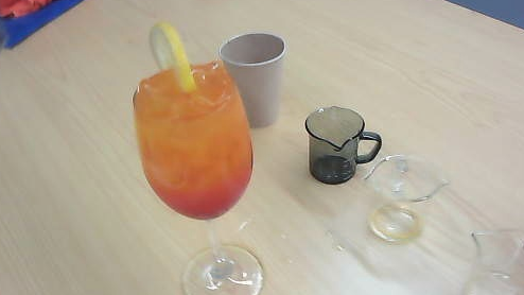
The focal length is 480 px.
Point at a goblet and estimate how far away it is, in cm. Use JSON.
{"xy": [195, 142], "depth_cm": 28.8}
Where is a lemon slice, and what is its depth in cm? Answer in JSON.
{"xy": [172, 54], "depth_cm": 29.7}
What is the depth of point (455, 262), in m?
0.43
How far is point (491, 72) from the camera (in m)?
0.63
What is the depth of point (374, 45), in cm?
71.1
